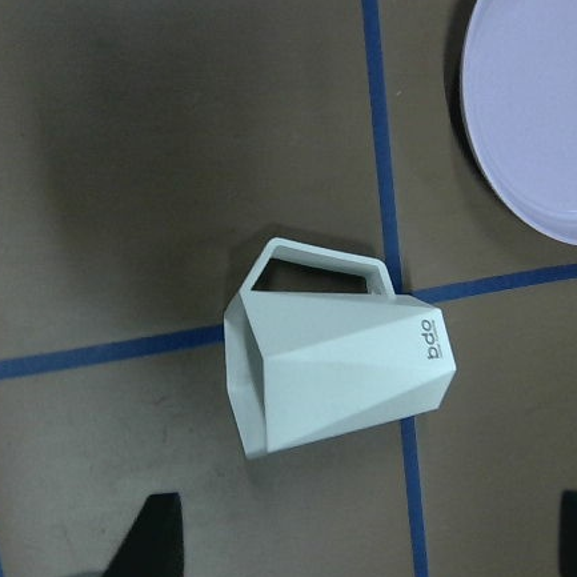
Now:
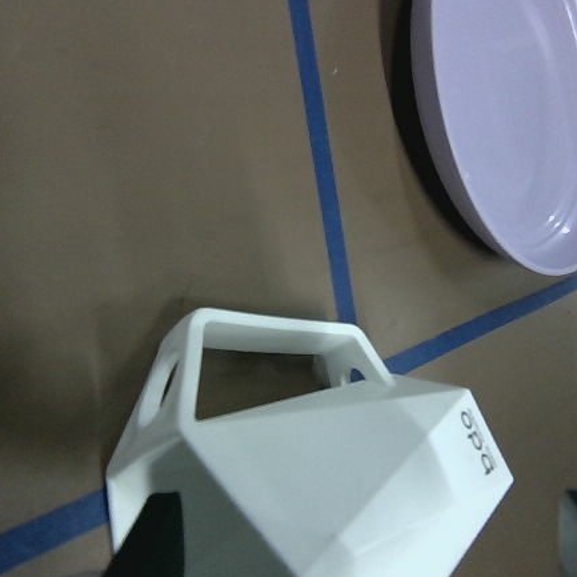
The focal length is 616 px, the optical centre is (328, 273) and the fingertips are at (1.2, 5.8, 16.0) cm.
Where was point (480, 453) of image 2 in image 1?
[429, 346]
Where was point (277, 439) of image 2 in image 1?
[284, 304]
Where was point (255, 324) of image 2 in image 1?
[309, 251]
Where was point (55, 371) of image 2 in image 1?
[204, 261]
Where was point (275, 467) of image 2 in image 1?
[276, 315]
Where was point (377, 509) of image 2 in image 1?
[326, 347]
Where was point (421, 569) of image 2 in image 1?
[351, 386]
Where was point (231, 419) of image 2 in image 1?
[269, 293]
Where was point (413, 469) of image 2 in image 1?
[364, 337]
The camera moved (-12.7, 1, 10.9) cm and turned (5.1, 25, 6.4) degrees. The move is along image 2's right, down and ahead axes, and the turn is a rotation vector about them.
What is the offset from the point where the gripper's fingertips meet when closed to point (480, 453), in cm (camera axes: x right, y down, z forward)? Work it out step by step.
Same point in image 1: (429, 346)
Lens distortion: small
Without the rotation = (429, 346) rotated by (-5.1, -25, -6.4) degrees = (166, 409)
Parallax in x = 166 − 480 = -314 px
Pixels from centre = 166 − 328 = -162 px
Depth = (focal length × move right − pixels from centre × move ahead) / parallax = (616 × (-12.7) − (-162) × 10.9) / (-314) = (-7823.2 − (-1765.8)) / (-314) = -6057.4 / (-314) = 19.3 cm
Right of the camera = (x − centre x) × depth / focal length = (480 − 328) × 19.3 / 616 = 4.8 cm
Down from the camera = (y − centre y) × depth / focal length = (453 − 273) × 19.3 / 616 = 5.6 cm
From the fingertips = (right, down, depth) − fingertips = (4.8, 5.6, 19.3) − (1.2, 5.8, 16.0) = (3.6, -0.2, 3.3) cm
Between the fingers? no
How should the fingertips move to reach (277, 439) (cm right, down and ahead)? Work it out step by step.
Same point in image 1: (284, 304)
Lens distortion: small
Without the rotation = (284, 304) rotated by (-5.1, -25, -6.4) degrees = (-8, 391)
Parallax in x = -8 − 277 = -285 px
Pixels from centre = -8 − 328 = -336 px
Depth = (focal length × move right − pixels from centre × move ahead) / parallax = (616 × (-12.7) − (-336) × 10.9) / (-285) = (-7823.2 − (-3662.4)) / (-285) = -4160.8 / (-285) = 14.6 cm
Right of the camera = (x − centre x) × depth / focal length = (277 − 328) × 14.6 / 616 = -1.2 cm
Down from the camera = (y − centre y) × depth / focal length = (439 − 273) × 14.6 / 616 = 3.9 cm
From the fingertips = (right, down, depth) − fingertips = (-1.2, 3.9, 14.6) − (1.2, 5.8, 16.0) = (-2.4, -1.9, -1.4) cm
Between the fingers? no
